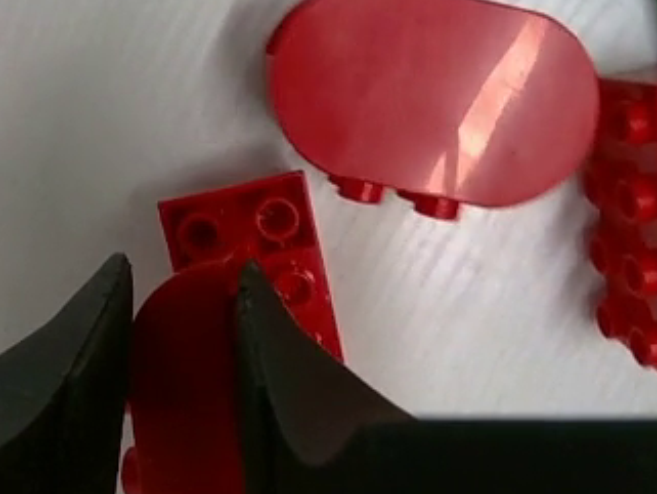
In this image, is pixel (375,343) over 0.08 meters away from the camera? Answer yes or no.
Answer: yes
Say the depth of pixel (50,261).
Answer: 0.182 meters
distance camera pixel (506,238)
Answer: 0.195 meters
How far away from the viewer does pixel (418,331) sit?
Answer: 0.198 meters
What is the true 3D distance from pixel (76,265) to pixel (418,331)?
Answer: 0.082 meters
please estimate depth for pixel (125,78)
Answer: 0.174 meters
